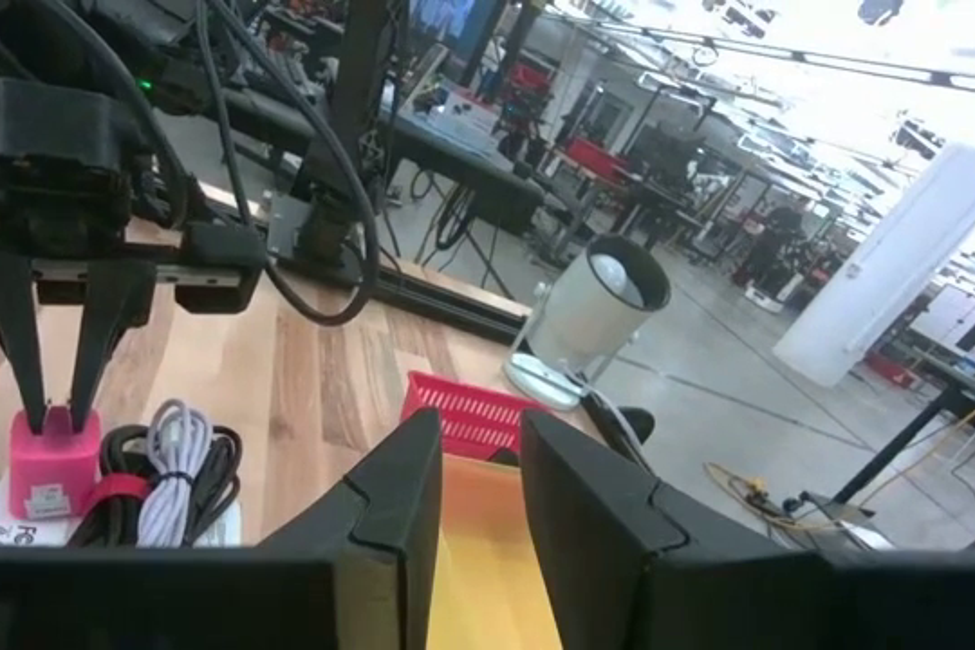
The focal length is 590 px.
Fingertips to the red strap, what's the distance (meters)? 0.228 m.
In the end effector frame, what up/down move lines me up with the pink plug block (meters)? Down 0.085 m.
If the end effector travels 0.066 m straight along where it's pointed, does it stop short of the pink plug block? Yes.
What left-right shift would put the TCP in line with the pink plug block (meters)? Left 0.174 m.
